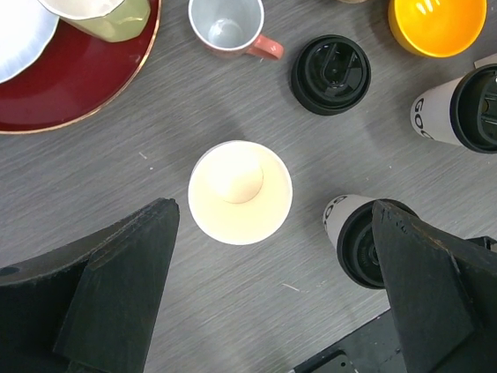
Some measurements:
In the picture, would the orange bowl at (438,2) be moved right or left to get to the white plate at (27,25)?
Left.
which direction should the gripper slide sideways so it gets farther from the pink handle?
Right.
